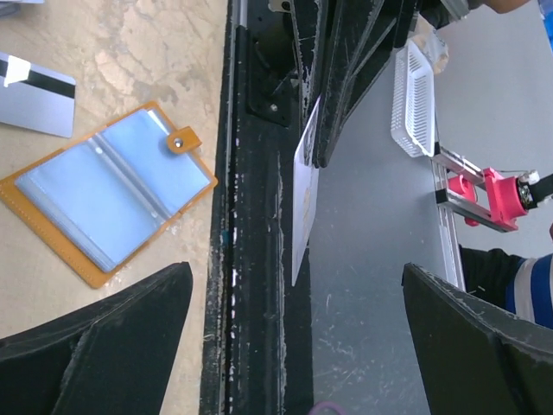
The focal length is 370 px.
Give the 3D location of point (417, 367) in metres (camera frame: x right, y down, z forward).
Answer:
(0.225, 0.254, 0.566)

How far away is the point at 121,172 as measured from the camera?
338mm

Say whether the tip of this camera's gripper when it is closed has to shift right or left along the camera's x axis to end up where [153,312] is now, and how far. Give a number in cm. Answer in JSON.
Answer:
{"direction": "left", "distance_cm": 4.4}

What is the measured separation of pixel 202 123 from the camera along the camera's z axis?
425 millimetres

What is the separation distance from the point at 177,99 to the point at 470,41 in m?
2.859

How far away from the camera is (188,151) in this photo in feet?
1.260

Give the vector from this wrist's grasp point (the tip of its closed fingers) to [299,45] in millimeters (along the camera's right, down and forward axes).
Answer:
(2, -95, 11)

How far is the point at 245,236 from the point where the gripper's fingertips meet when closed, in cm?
27.3

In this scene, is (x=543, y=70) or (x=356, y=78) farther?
(x=543, y=70)

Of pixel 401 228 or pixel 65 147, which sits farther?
pixel 401 228

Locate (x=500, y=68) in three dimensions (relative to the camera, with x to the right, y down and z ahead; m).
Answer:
(1.537, -0.953, 2.388)

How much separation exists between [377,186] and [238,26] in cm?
32.9

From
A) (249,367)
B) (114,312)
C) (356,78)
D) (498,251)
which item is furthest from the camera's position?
(498,251)

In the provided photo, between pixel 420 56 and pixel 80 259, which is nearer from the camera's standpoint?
pixel 80 259

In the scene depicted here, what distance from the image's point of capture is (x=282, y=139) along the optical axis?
0.495 metres

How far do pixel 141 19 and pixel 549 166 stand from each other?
8.121 ft

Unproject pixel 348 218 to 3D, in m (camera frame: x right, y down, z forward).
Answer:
(0.109, 0.016, 0.547)

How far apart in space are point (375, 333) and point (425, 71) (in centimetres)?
61.8

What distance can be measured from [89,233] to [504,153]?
8.546 ft

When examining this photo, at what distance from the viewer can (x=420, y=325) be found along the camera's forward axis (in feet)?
0.389

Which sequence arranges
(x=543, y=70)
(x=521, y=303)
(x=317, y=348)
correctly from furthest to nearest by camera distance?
(x=543, y=70)
(x=521, y=303)
(x=317, y=348)

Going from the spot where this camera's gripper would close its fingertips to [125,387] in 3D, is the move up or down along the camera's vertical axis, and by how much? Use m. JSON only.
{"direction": "down", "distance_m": 0.021}

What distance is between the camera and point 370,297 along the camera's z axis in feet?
1.751

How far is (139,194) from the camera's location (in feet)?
1.123

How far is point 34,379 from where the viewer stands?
6.8 cm

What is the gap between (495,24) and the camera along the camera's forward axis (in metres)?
2.465

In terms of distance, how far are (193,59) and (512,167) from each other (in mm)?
2421
